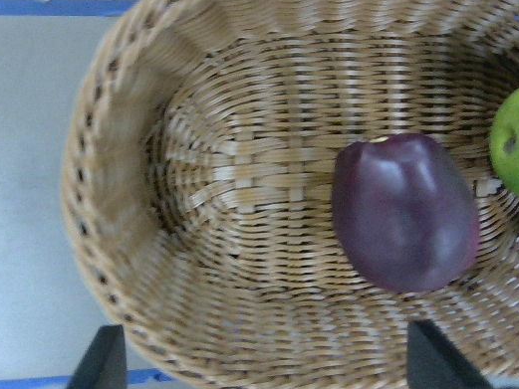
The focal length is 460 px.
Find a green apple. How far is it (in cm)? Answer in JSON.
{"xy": [518, 131], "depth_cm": 26.4}
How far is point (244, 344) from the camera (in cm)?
26.2
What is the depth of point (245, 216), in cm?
29.4
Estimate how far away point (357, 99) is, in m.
0.293
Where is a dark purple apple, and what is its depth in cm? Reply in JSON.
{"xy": [402, 202], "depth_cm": 23.9}
